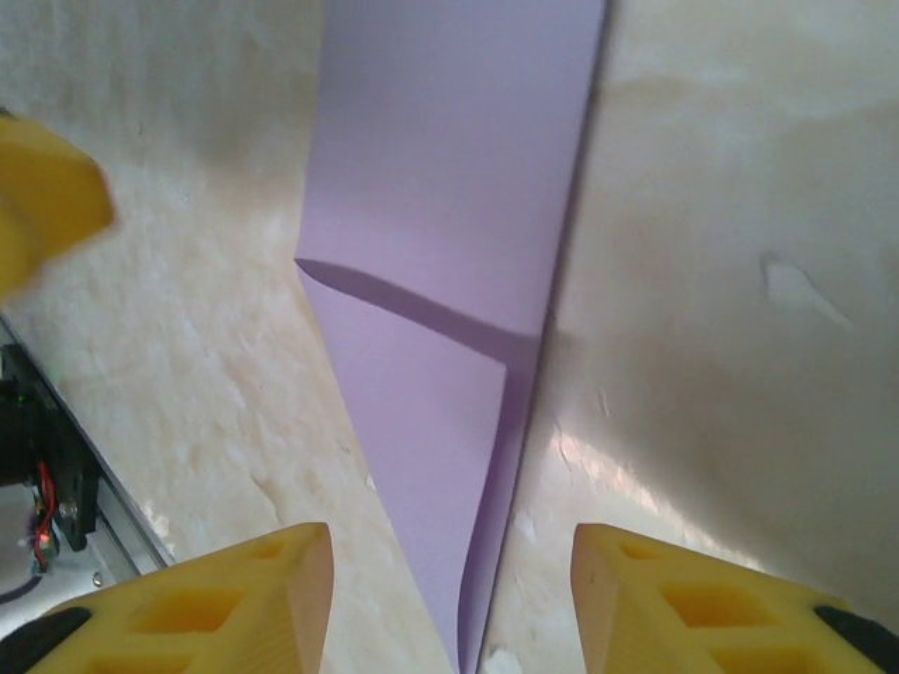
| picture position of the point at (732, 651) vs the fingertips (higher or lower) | lower |
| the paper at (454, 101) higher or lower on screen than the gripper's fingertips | higher |
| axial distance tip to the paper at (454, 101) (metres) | 0.082 |
